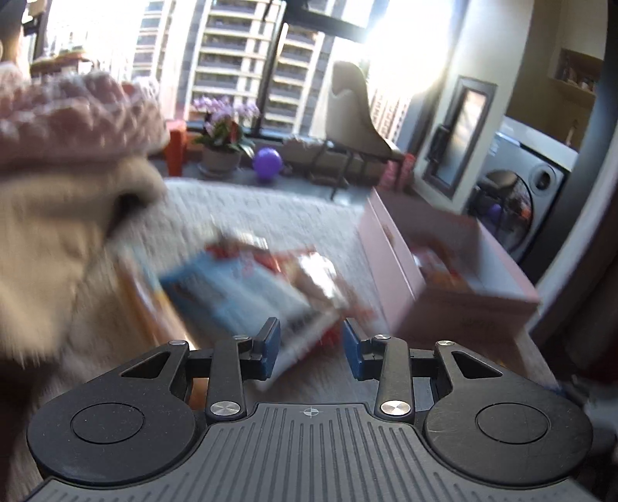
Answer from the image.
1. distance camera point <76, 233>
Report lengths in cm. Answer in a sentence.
Judging by eye, point <76, 233> is 19.7 cm from the camera.
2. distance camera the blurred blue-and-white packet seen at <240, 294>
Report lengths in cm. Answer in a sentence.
Judging by eye, the blurred blue-and-white packet seen at <240, 294> is 22.9 cm from the camera.
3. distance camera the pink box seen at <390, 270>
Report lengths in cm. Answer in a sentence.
Judging by eye, the pink box seen at <390, 270> is 29.3 cm from the camera.
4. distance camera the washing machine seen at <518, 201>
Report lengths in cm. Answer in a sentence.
Judging by eye, the washing machine seen at <518, 201> is 133.1 cm from the camera.
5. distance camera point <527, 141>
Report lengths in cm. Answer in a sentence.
Judging by eye, point <527, 141> is 124.1 cm from the camera.
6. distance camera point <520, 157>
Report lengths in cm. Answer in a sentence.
Judging by eye, point <520, 157> is 129.5 cm from the camera.
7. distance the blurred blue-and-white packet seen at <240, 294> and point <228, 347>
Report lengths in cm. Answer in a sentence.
Point <228, 347> lies at a distance from the blurred blue-and-white packet seen at <240, 294> of about 13.9 cm.
